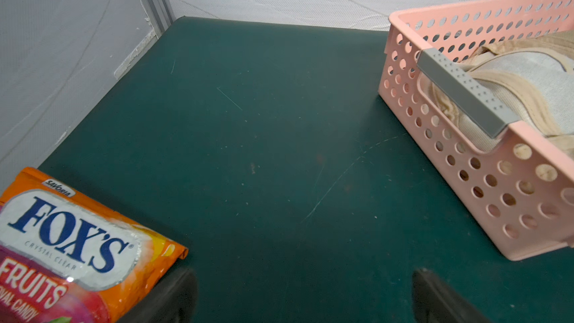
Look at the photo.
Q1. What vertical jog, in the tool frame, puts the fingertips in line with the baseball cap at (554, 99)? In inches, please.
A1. The up/down move of the end effector in its own frame that lines it up with the baseball cap at (554, 99) is 2 inches up.

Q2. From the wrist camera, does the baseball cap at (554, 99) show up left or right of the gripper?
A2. Right, no doubt.

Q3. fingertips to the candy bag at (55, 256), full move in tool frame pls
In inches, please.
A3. Measured from the fingertips in the gripper's frame, the candy bag at (55, 256) lies 6 inches to the left, 1 inch down and 1 inch forward.

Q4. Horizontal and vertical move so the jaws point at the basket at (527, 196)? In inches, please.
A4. The move is 5 inches to the right and 0 inches up.

